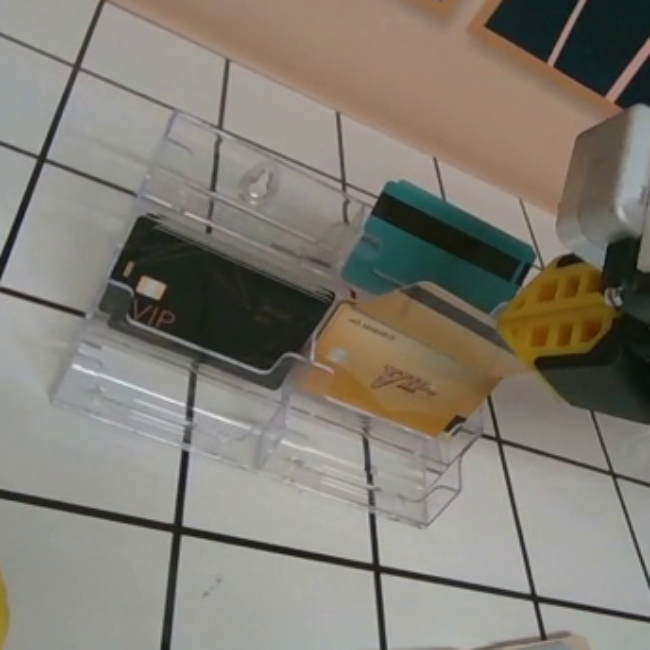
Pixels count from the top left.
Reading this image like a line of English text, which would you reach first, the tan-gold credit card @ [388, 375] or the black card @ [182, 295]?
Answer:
the black card
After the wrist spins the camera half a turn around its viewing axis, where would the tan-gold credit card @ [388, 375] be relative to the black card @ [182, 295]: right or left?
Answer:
left
